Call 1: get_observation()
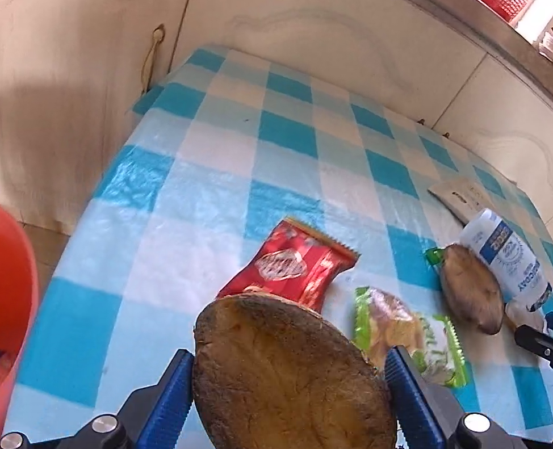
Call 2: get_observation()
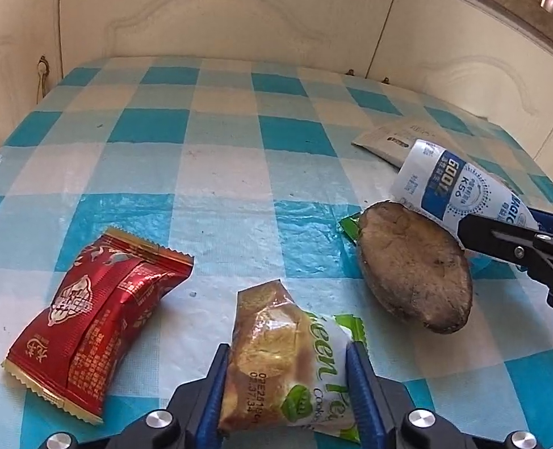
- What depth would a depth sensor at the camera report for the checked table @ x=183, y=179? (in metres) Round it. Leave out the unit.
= 0.20
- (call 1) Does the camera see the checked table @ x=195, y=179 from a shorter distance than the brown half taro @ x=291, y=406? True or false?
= false
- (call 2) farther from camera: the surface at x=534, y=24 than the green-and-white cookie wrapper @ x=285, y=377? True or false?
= true
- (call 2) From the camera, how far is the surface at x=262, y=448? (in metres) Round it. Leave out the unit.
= 0.10
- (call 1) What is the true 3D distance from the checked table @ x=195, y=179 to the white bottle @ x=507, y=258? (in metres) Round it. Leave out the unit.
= 0.25
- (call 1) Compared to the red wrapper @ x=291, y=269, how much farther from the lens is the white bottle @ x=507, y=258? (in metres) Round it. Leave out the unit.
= 0.05
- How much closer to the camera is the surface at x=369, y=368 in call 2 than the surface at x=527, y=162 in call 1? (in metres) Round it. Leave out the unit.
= 0.42
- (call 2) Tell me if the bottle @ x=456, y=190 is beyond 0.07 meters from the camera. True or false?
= true
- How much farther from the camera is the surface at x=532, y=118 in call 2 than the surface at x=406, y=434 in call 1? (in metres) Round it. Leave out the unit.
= 0.40
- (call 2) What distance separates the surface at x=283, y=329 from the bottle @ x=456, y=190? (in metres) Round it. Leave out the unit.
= 0.12
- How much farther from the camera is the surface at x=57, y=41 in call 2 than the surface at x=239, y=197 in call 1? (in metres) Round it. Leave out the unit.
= 0.10
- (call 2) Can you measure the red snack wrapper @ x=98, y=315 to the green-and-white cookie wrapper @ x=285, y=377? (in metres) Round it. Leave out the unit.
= 0.07
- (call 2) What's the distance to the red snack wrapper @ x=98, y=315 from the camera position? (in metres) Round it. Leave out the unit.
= 0.11
